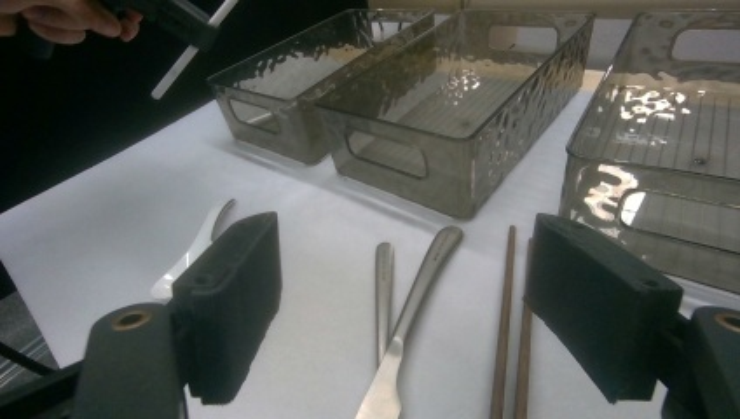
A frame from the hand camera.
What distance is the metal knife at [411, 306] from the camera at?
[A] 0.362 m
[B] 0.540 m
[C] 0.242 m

[C] 0.242 m

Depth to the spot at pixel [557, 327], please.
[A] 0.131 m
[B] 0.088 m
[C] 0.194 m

[B] 0.088 m

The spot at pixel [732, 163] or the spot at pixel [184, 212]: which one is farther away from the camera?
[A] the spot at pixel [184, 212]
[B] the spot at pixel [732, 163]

[A] the spot at pixel [184, 212]

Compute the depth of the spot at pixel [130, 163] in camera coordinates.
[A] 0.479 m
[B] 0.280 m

[A] 0.479 m

